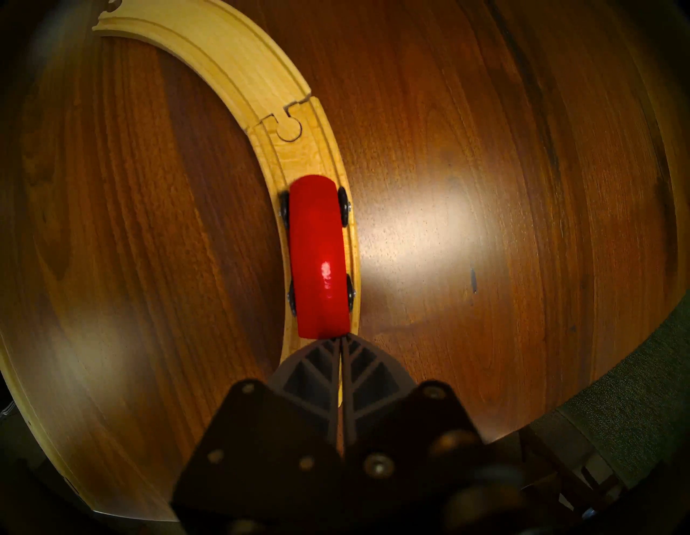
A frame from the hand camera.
Need depth of point (527,79) from the camera. Give it in metres.
Approx. 0.143 m.

Please report the distance between the lens and point (173,321). Give it in metres.
Approx. 0.144 m.

How far off is point (196,273) from point (173,321), in metres?
Approx. 0.032 m.

Next: point (266,16) or point (502,329), which is closer to the camera?
Point (266,16).

Does point (404,459) fall at a range of less than 0.1 m from the camera? True or false?
True.

distance camera point (562,286)
Give it in metres.
Approx. 0.164 m.

What depth does the camera see point (196,273) at, in metres?
Approx. 0.142 m.

dist point (404,459) to point (266,16), in metres?
Approx. 0.206 m.

